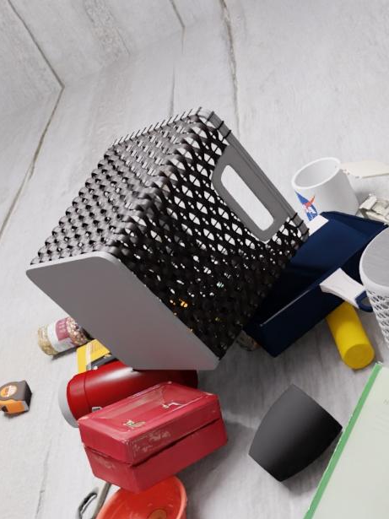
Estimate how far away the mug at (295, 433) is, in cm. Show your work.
Edges: (320, 405), (264, 469)
Real span across the line of sight ~ 10.6 cm
Apparent span = sqrt((320 - 264)**2 + (469 - 405)**2) = 85 px
Focal length ~ 770 px
Distance = focal length * real span / apparent span = 770 * 10.6 / 85 = 96.0 cm
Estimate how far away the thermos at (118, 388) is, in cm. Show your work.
Edges: (62, 416), (196, 372)
Real span across the line of sight ~ 21.4 cm
Apparent span = sqrt((196 - 62)**2 + (416 - 372)**2) = 141 px
Distance = focal length * real span / apparent span = 770 * 21.4 / 141 = 116.9 cm
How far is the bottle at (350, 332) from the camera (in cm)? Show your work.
Edges: (336, 308), (364, 368)
Real span across the line of sight ~ 9.3 cm
Apparent span = sqrt((364 - 336)**2 + (368 - 308)**2) = 66 px
Distance = focal length * real span / apparent span = 770 * 9.3 / 66 = 108.5 cm
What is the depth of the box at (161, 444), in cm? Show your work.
Edges: (87, 459), (220, 405)
Real span across the line of sight ~ 18.7 cm
Apparent span = sqrt((220 - 87)**2 + (459 - 405)**2) = 144 px
Distance = focal length * real span / apparent span = 770 * 18.7 / 144 = 100.0 cm
